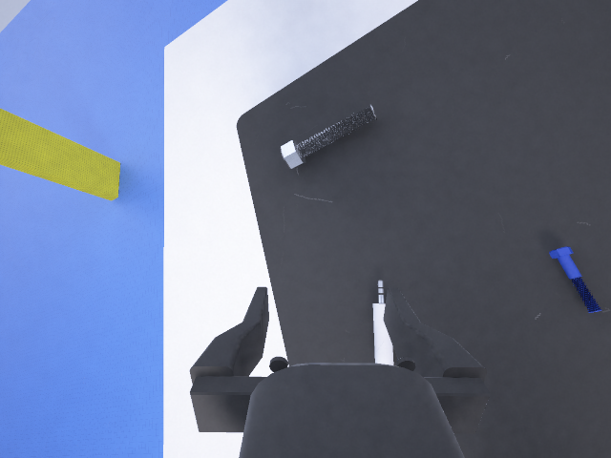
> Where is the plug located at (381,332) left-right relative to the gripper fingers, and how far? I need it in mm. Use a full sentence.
The lateral offset of the plug located at (381,332) from the gripper fingertips is 33 mm right.
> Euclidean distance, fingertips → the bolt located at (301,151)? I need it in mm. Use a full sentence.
The bolt located at (301,151) lies roughly 127 mm from the fingertips.
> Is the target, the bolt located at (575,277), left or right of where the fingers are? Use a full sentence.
In this image, the bolt located at (575,277) sits on the gripper's right.
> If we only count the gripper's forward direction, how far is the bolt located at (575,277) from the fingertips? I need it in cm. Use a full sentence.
Ignoring sideways offset, the bolt located at (575,277) is ahead of the fingertips along the approach axis by 0.9 cm.
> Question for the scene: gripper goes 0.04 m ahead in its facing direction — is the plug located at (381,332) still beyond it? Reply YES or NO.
NO
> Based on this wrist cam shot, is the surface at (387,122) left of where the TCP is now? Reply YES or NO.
NO
